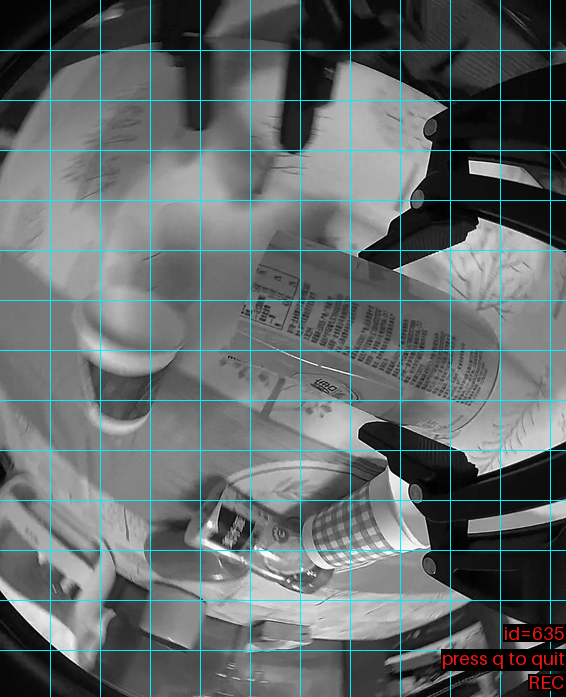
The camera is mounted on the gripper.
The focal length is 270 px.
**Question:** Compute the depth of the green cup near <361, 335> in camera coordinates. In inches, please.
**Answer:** 3.2 inches

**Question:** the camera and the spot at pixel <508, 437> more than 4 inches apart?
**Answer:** yes

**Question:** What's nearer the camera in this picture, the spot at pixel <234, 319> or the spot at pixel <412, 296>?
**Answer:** the spot at pixel <412, 296>

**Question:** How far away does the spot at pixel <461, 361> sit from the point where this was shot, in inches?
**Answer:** 3.2 inches

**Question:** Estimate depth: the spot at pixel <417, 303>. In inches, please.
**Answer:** 3.3 inches

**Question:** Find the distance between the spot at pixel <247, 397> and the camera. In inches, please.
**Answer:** 7.1 inches

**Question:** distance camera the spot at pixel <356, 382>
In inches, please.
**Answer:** 3.5 inches

